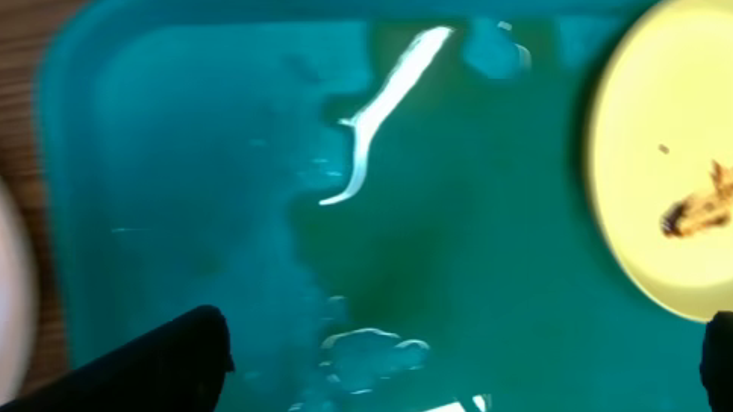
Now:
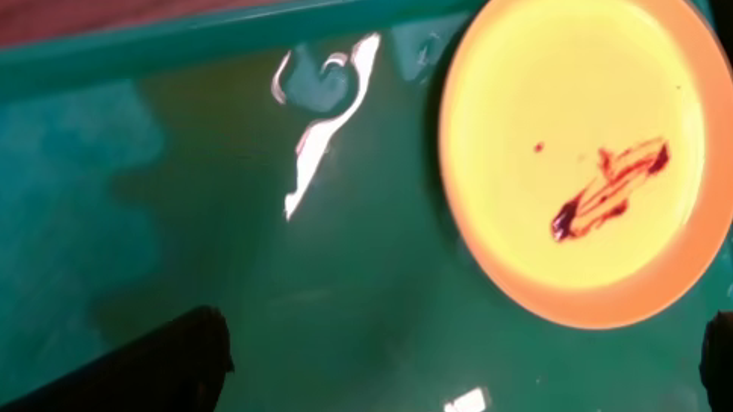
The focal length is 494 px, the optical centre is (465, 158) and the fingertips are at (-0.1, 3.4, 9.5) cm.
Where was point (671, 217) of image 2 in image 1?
out of view
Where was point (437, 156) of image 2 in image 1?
[582, 138]
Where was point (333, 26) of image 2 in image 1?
[515, 8]
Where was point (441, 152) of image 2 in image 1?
[587, 134]
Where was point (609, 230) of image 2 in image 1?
[711, 237]
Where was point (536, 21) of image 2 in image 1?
[681, 36]
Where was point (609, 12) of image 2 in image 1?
out of view
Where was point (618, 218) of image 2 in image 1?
[720, 228]
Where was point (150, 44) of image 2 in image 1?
out of view
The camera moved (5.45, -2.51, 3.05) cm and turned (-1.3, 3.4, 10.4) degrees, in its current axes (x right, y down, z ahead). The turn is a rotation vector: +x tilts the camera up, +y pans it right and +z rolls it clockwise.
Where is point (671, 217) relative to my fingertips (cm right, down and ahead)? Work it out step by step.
In image 1: out of view, so can't triangulate
Depth ≈ 28.6 cm
Right of the camera = (x - centre x) · depth / focal length = (671 - 465) · 28.6 / 494 = 11.9 cm
Down from the camera = (y - centre y) · depth / focal length = (217 - 158) · 28.6 / 494 = 3.4 cm
Offset = (right, down, depth) - fingertips = (11.9, 3.4, 28.6) - (-0.1, 3.4, 9.5) = (12.0, 0.0, 19.1) cm
Would closing now pinch that exact spot? no
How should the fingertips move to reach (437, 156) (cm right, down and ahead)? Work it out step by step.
In image 1: (582, 138)
Lens distortion: small
With the camera's turn undone = (582, 138) rotated by (1.3, -3.4, -10.4) degrees = (545, 109)
Parallax in x = 545 - 437 = 108 px
Pixels from centre = 545 - 465 = 80 px
Depth = (focal length · move right - pixels from centre · move ahead) / parallax = (494 · 5.45 - 80 · 3.05) / 108 = (2692.3 - 244) / 108 = 2448.3 / 108 = 22.7 cm
Right of the camera = (x - centre x) · depth / focal length = (437 - 465) · 22.7 / 494 = -1.3 cm
Down from the camera = (y - centre y) · depth / focal length = (156 - 158) · 22.7 / 494 = -0.1 cm
Offset = (right, down, depth) - fingertips = (-1.3, -0.1, 22.7) - (-0.1, 3.4, 9.5) = (-1.2, -3.5, 13.2) cm
Would closing now pinch that exact spot? no
